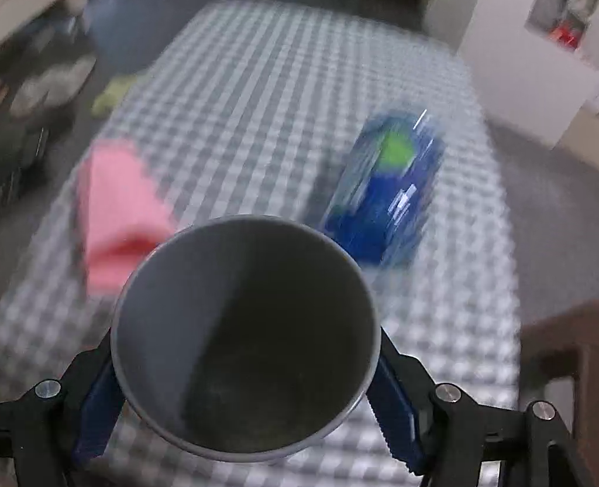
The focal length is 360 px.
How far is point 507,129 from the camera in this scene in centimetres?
127.8

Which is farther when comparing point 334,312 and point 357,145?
point 357,145

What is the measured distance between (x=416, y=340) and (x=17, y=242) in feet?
3.099

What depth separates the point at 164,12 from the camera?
1.419 m

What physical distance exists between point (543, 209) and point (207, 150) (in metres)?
1.236

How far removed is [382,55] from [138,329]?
0.467 metres

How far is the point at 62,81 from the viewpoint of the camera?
40.22 inches

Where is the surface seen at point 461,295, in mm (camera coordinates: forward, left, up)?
(263, -128, -41)

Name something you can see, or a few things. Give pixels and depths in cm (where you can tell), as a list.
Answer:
- pink block [118,211]
- checked table [308,76]: 38.0 cm
- blue plastic bottle [390,188]: 22.5 cm
- grey cup [247,340]: 13.3 cm

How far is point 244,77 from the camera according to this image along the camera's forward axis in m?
0.365

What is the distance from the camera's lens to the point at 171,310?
100 mm

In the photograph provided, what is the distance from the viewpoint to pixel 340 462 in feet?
0.636

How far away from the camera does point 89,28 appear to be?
1.290 metres

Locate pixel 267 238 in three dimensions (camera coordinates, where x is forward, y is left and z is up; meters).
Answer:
(0.099, 0.009, 0.001)

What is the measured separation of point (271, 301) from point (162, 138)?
0.818 ft

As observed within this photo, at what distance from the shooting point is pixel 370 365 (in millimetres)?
80

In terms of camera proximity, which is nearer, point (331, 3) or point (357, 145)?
point (357, 145)

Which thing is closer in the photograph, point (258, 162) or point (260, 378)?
point (260, 378)
